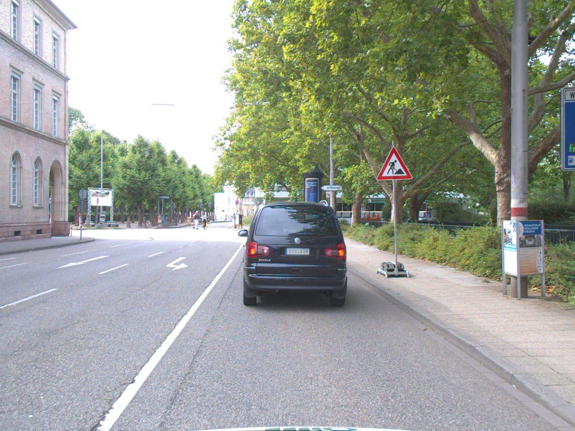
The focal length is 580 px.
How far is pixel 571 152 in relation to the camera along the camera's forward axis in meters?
11.4

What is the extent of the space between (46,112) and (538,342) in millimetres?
34202

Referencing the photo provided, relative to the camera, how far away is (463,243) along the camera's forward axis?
14.5m

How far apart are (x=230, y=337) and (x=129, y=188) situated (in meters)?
56.2

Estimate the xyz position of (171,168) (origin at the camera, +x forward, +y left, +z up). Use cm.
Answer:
(7842, 1569, 601)

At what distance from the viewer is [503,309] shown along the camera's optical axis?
28.6ft

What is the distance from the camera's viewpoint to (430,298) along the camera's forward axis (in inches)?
397

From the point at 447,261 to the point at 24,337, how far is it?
12017 millimetres

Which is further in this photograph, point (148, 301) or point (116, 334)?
point (148, 301)

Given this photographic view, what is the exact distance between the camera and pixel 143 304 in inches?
378

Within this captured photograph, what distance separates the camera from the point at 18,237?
30.9 meters

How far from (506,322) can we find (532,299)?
210 cm

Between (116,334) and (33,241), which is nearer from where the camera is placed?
(116,334)

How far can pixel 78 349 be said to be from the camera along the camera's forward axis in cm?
638

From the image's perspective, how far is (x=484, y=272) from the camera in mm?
12928

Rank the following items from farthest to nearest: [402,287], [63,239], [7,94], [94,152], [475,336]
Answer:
[94,152] → [63,239] → [7,94] → [402,287] → [475,336]

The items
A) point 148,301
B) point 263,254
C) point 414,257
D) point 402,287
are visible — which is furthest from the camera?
point 414,257

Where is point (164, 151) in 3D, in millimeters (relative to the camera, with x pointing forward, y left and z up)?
(70806, 15008, 7518)

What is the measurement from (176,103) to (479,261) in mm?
28748

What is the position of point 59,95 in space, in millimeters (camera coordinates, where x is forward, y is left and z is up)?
(37308, 14741, 7419)

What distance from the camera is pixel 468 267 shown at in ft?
46.7

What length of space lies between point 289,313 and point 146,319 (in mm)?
2219

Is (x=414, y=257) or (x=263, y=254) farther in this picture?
(x=414, y=257)
